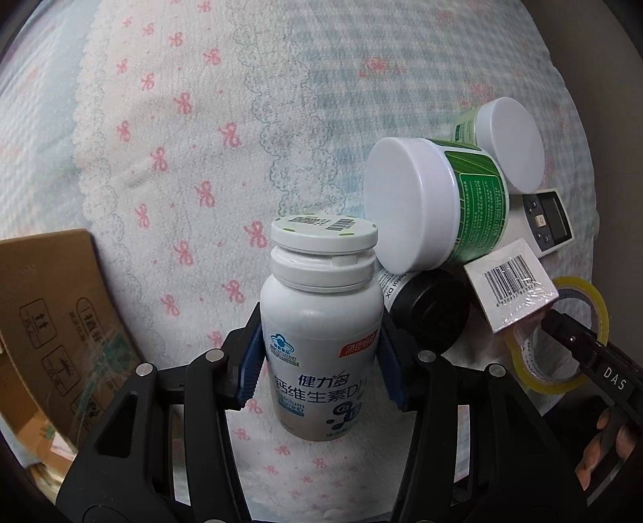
The calcium bottle at x=322, y=334 lies at a distance from the spot at pixel x=419, y=379 of about 0.04 metres.
The spot at pixel x=205, y=196 lies at a distance from the spot at pixel x=164, y=374 of about 0.11 metres.
The spot at pixel x=315, y=346 lies at a distance from the spot at pixel x=342, y=431 of about 0.06 metres.
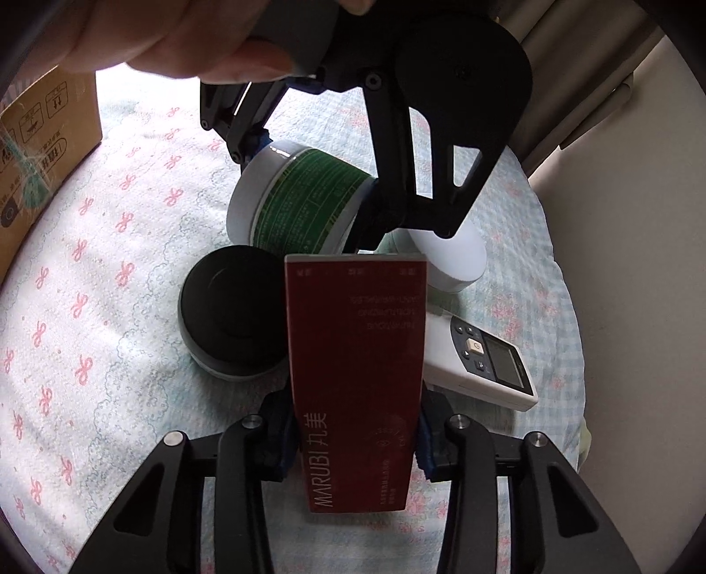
The dark red box at x=357, y=335 lies at a distance from the spot at pixel x=236, y=435 of about 0.05 metres.
The spot at pixel x=538, y=178 lies at a distance from the spot at pixel x=341, y=492 of about 0.81 metres.
The spot at pixel x=132, y=303 lies at a distance from the spot at pixel x=201, y=246 of about 0.05 metres.
